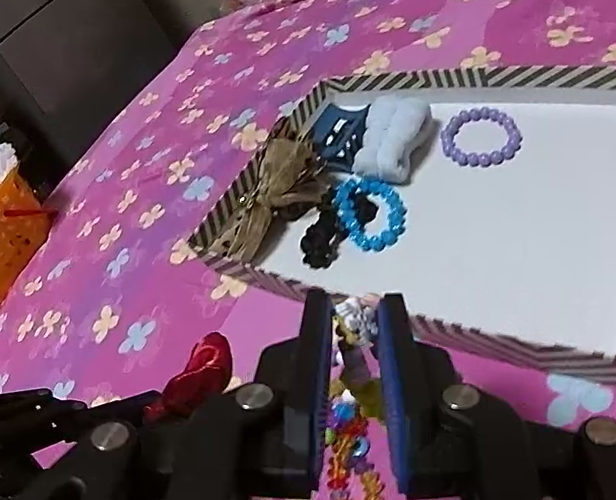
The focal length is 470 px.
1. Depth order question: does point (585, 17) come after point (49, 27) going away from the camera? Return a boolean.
False
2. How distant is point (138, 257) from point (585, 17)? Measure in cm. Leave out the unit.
54.9
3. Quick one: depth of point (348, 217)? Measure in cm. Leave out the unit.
34.2
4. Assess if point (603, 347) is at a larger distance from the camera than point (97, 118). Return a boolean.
False
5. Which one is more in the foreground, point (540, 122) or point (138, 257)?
point (540, 122)
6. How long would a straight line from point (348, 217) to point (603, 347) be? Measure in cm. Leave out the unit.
20.0
